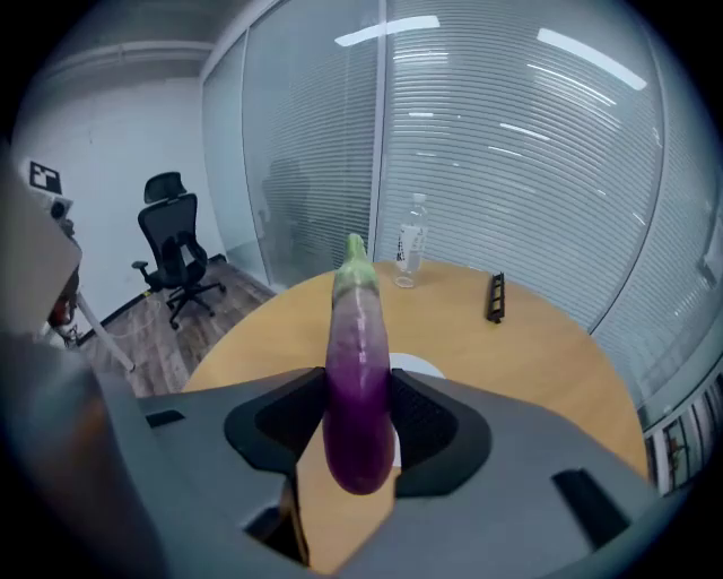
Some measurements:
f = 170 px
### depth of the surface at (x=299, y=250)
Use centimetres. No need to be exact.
About 108 cm

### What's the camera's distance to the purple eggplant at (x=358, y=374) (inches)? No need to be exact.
About 4 in

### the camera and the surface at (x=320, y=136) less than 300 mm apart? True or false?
False

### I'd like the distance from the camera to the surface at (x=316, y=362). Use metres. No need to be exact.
About 0.25 m

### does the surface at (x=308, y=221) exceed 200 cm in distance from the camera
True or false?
False

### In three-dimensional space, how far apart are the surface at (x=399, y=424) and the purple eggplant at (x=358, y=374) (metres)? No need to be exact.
About 0.04 m

